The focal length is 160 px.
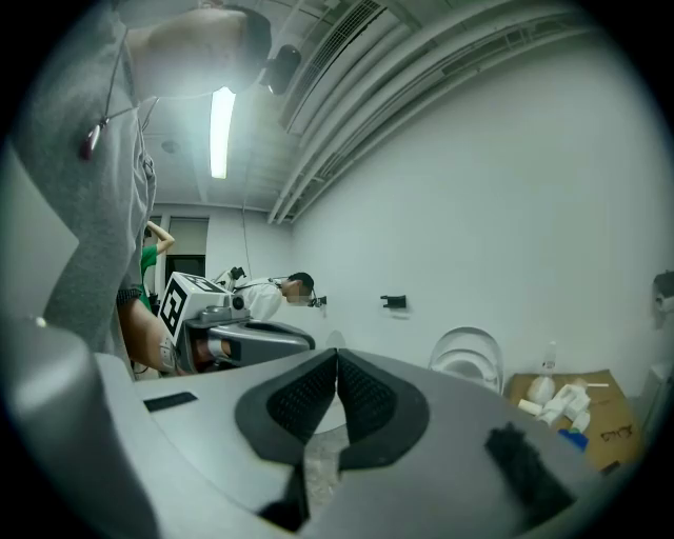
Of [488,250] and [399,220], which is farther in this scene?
[399,220]

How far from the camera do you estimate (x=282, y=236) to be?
9.228 ft

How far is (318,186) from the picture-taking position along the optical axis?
79.29 inches

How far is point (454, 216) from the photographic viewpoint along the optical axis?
2.716 ft

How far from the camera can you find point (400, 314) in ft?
3.718

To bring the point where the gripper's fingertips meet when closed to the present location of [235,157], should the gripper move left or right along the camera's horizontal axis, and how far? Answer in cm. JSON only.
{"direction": "left", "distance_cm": 128.4}

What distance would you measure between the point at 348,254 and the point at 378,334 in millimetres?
827

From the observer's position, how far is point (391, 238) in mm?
1212

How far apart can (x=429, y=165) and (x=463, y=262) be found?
2.325 feet

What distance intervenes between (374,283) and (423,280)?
44.3cm

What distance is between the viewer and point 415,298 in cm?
104.4

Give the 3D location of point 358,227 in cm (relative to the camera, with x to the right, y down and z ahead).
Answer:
(17.6, -38.9, 150.4)

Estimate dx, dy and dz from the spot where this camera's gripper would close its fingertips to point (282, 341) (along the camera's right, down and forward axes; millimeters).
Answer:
(-45, 14, 25)

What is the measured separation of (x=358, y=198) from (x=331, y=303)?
1209 mm

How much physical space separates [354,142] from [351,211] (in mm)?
709

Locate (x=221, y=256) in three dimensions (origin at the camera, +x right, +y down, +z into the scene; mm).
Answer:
(-1897, -188, 2196)

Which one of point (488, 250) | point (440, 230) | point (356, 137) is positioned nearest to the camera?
point (488, 250)

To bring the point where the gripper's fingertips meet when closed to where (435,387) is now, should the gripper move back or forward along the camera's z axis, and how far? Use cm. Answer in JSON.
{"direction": "back", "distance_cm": 5.1}

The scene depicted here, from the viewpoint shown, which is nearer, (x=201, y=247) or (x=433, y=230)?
(x=433, y=230)

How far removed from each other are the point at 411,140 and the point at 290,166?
1568mm

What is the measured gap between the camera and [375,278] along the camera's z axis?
1341mm

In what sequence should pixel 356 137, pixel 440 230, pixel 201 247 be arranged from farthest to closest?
pixel 201 247, pixel 356 137, pixel 440 230

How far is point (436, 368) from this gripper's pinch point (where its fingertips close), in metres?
0.850

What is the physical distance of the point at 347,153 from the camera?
148.9 cm

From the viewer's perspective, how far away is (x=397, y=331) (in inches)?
45.16

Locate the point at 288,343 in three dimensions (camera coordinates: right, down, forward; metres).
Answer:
(-0.047, 0.069, 0.132)

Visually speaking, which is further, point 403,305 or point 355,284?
point 355,284
